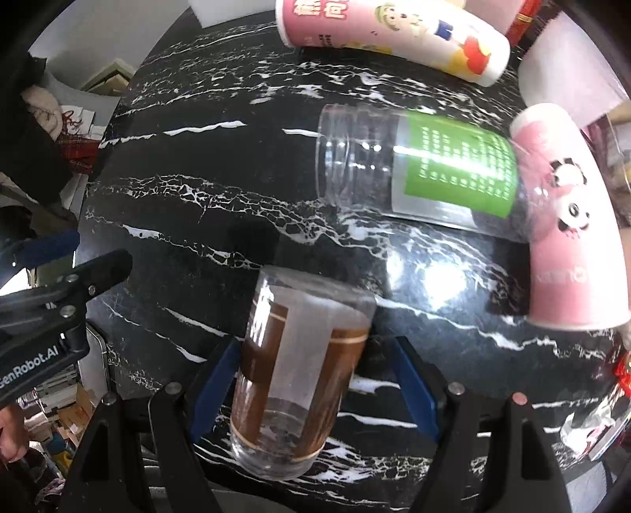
(1) How far does the point at (487, 386) lie from the point of view of this shot?
Solution: 13.5 cm
(2) Tell me how far into the scene the point at (225, 351) sits, measured from the camera.
Solution: 10.1 cm
(3) Camera-wise, the point at (334, 380) or the point at (429, 289), which is closer?
Solution: The point at (334, 380)
(4) how far is it the point at (419, 196) to the point at (429, 289)
Solution: 6.9 cm
(5) Looking at this photo, what's the depth of the point at (417, 94)?
Solution: 13.6 cm
(6) Compute the norm of the vector from the point at (417, 94) to the point at (487, 386).
Solution: 22.9 cm
